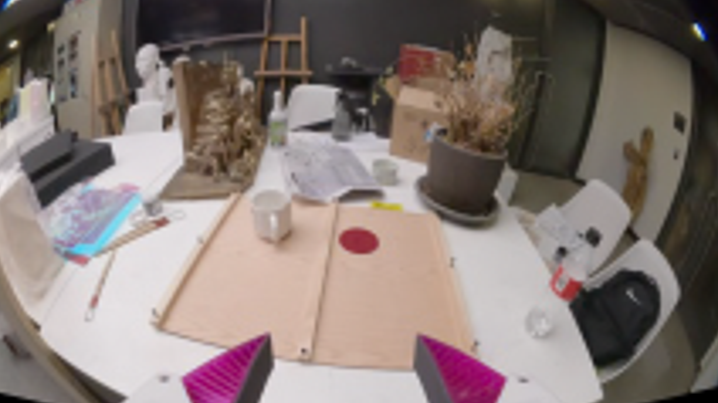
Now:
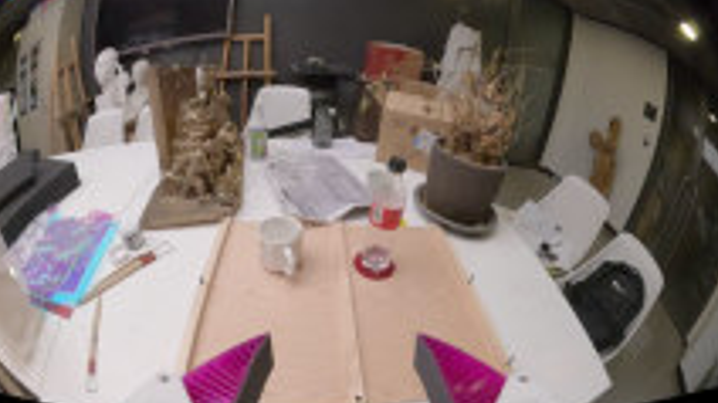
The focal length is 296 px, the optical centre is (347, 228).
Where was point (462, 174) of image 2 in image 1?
[456, 161]
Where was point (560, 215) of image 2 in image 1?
[582, 220]
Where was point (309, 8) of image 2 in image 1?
[344, 11]
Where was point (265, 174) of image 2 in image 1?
[280, 160]
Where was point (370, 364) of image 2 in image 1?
[329, 324]
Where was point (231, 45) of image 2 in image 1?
[269, 45]
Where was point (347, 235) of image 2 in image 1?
[339, 214]
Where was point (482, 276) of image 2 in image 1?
[469, 261]
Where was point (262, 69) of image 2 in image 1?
[299, 69]
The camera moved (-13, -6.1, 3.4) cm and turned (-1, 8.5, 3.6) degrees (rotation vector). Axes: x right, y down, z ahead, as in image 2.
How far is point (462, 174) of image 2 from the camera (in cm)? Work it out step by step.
Same point in image 1: (456, 161)
Lens distortion: too large to triangulate
Depth by eye ≈ 69.4 cm
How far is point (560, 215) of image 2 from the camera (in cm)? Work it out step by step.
Same point in image 1: (582, 220)
Lens distortion: too large to triangulate
Depth by eye ≈ 133.8 cm
